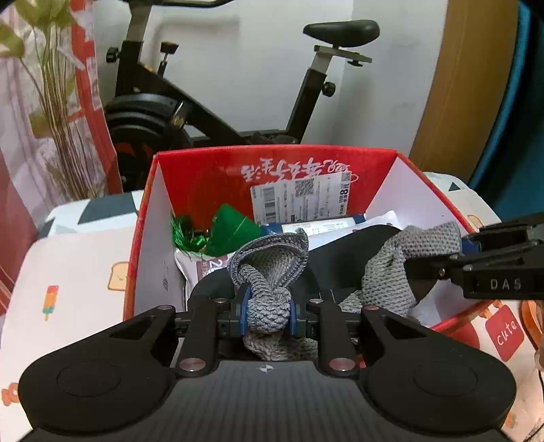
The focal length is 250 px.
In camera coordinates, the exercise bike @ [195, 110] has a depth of 67.8 cm.
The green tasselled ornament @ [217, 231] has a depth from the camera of 23.8 cm.
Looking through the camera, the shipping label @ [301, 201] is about 29.5 cm away.
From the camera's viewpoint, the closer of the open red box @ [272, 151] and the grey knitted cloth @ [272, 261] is the grey knitted cloth.
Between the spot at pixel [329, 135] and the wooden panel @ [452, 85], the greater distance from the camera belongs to the spot at pixel [329, 135].
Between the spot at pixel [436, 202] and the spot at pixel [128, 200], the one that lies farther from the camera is the spot at pixel [128, 200].
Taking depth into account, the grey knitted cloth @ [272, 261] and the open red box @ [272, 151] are 14.0 cm apart.
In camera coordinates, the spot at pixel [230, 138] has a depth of 75.6 cm.
